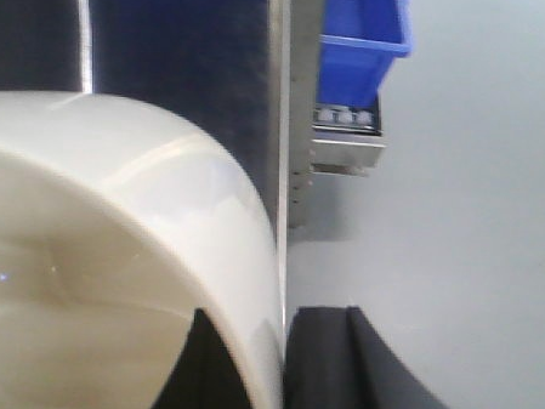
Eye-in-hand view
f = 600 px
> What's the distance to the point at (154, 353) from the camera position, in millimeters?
I'd say 163 mm.
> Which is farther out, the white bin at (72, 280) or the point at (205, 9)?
It's the point at (205, 9).
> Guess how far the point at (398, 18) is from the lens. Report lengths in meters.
The depth is 1.046 m.
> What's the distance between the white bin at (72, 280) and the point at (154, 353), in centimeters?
About 3.2 cm apart.
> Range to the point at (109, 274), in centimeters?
16.9 cm or so.
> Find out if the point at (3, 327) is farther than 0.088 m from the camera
Yes
